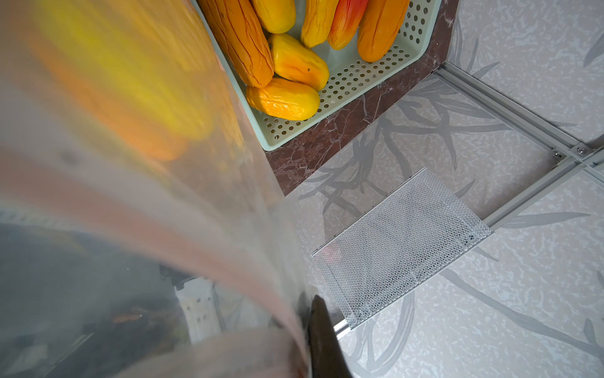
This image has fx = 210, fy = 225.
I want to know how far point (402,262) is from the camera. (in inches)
Roughly 21.4 in.

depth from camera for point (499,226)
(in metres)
Point (499,226) sits about 0.487 m away.

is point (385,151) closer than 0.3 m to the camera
nope

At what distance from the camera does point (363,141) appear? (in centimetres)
Roughly 70.0 cm from the viewpoint.

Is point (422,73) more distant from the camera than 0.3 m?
yep

